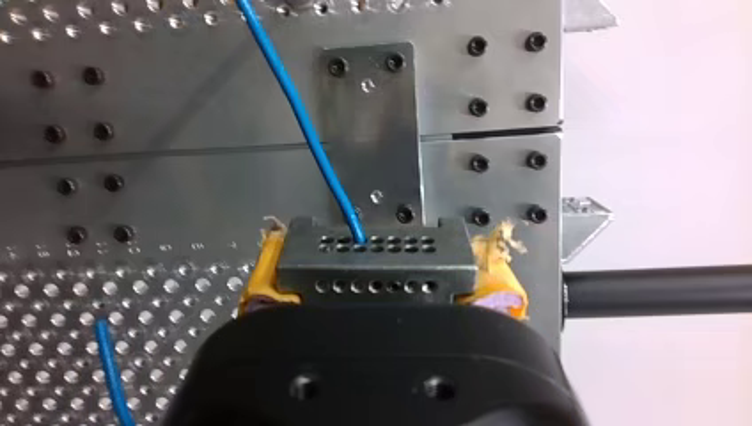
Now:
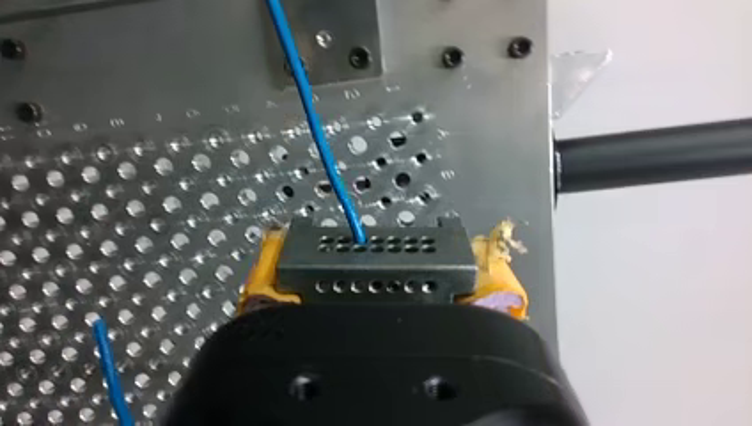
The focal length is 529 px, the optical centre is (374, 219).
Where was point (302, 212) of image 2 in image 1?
hidden
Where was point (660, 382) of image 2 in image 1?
out of view
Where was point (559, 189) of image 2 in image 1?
[566, 315]
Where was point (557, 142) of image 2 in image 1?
[565, 275]
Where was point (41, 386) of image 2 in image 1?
out of view
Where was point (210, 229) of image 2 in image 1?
hidden
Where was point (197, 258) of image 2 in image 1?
hidden
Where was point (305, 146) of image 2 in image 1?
hidden
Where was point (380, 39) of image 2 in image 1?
[423, 199]
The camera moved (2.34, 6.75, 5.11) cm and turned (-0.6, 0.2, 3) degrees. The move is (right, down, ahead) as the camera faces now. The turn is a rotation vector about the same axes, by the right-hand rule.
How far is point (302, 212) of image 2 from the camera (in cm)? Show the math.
Match in image 1: hidden, so can't triangulate
Depth ~ 27.5 cm
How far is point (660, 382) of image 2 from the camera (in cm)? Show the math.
Match in image 1: out of view, so can't triangulate
Depth ~ 32.3 cm
